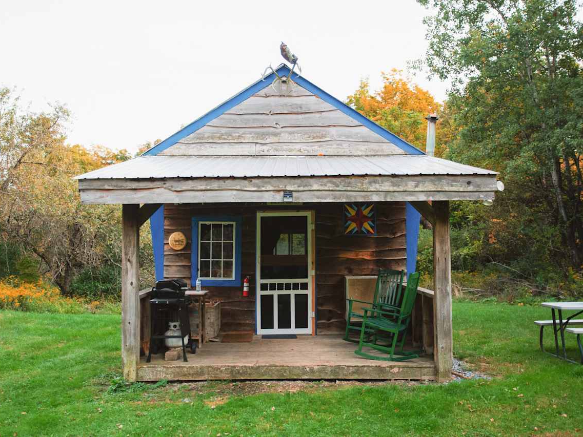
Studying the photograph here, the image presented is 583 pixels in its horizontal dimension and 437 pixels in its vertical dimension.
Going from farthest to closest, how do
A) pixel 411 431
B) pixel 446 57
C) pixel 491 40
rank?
pixel 446 57 > pixel 491 40 > pixel 411 431

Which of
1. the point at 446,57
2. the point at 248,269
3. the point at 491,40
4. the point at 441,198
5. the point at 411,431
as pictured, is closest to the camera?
the point at 411,431

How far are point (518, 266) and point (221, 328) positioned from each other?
440 inches

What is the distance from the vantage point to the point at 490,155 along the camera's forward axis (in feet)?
46.0

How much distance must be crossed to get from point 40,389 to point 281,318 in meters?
3.36

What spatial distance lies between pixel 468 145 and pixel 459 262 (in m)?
4.94

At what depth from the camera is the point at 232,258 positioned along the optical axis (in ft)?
24.8

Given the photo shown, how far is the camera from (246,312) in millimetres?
7566

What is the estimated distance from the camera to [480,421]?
426 cm

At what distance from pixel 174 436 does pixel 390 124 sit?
19.1 metres

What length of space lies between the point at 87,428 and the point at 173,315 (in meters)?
1.98

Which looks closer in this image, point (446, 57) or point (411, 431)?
point (411, 431)

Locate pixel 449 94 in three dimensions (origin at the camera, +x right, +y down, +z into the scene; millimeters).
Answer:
(4661, -3664, 15039)

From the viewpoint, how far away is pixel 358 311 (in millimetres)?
7296

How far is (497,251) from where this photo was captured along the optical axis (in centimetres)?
1639

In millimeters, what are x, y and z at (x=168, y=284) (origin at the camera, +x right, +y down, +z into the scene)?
(-1444, 773, 5979)

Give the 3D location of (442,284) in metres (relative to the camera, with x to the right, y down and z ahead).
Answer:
(1.61, 0.70, 5.46)

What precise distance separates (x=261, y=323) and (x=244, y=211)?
5.53ft

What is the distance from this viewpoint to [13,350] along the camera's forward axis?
24.8ft

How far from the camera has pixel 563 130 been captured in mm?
11580

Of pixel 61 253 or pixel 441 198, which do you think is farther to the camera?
pixel 61 253

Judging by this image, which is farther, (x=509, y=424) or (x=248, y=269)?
(x=248, y=269)

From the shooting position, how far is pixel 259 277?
754cm
